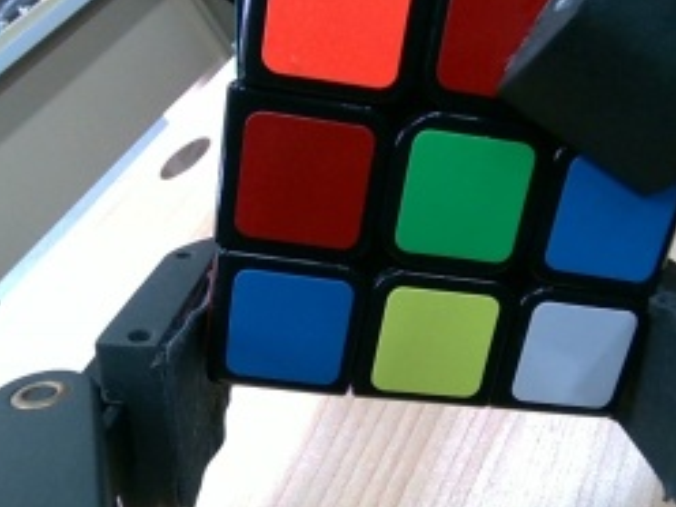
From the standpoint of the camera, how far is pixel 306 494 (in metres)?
0.194

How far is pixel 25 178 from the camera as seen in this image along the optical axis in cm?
147.7

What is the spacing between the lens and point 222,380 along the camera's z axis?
0.086 metres

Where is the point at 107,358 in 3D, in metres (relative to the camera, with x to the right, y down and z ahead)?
(-0.028, 0.013, 0.073)

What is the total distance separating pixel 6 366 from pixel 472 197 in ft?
1.253

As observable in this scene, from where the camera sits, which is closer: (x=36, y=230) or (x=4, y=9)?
(x=36, y=230)

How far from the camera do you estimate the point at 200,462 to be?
0.274 ft

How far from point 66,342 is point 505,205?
34.1 centimetres

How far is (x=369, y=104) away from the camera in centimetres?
7.2

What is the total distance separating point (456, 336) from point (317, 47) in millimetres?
42

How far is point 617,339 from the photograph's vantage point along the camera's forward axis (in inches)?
3.20

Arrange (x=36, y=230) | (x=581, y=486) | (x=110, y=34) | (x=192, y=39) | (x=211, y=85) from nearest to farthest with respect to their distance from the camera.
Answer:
(x=581, y=486), (x=211, y=85), (x=36, y=230), (x=110, y=34), (x=192, y=39)

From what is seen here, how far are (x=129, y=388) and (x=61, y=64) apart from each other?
5.529 feet

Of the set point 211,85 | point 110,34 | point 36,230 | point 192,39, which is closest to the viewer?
point 211,85

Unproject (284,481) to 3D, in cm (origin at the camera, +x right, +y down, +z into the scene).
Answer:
(-1.8, 7.9, 20.2)

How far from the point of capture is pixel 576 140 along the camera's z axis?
2.68 inches

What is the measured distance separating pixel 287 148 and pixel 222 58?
6.428 ft

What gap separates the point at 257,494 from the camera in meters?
0.204

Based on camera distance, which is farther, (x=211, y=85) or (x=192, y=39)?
(x=192, y=39)

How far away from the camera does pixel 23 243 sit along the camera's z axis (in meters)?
1.479

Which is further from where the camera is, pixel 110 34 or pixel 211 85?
pixel 110 34

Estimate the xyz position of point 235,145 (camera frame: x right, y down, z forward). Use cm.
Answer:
(-1.3, -1.3, 7.5)

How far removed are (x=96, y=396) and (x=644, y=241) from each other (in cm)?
7.2
